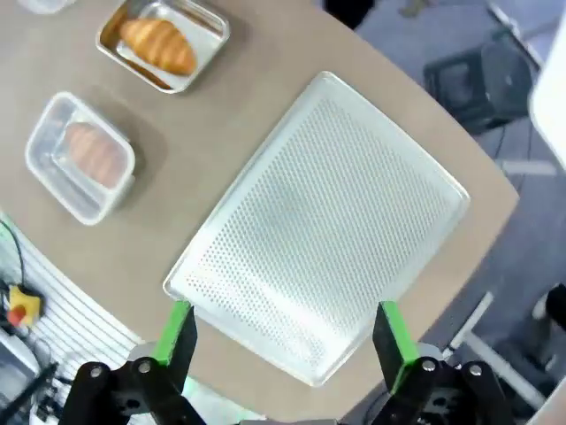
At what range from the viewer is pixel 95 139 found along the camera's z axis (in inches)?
15.56

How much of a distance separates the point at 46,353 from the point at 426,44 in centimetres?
185.3

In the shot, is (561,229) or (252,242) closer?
(252,242)

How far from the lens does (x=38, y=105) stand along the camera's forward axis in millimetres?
422

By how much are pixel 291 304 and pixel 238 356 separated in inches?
5.06

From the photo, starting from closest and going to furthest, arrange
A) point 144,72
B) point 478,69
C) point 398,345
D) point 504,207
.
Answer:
point 398,345
point 144,72
point 504,207
point 478,69

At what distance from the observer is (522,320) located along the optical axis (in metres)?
1.455

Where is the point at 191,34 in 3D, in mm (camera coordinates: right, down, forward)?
(-138, -277, 414)

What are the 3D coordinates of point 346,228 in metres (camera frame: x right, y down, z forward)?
(0.091, 0.015, 0.463)

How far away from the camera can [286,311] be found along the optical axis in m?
0.479

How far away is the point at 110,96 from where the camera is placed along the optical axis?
1.399 ft

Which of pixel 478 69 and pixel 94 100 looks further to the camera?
pixel 478 69

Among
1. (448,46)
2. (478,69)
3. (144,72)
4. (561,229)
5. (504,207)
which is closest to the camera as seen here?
(144,72)

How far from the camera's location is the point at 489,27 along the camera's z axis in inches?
48.33

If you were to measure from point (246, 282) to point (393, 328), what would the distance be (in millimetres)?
380

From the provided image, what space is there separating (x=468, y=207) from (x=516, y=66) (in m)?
0.875

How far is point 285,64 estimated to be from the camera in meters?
0.428

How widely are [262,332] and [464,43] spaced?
1.590 meters

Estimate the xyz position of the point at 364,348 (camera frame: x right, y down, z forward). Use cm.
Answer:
(13.5, 21.5, 49.4)

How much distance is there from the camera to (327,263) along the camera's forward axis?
1.541ft

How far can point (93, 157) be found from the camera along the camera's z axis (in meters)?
0.395

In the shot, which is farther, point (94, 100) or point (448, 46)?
point (448, 46)

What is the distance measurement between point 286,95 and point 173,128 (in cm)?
17.1
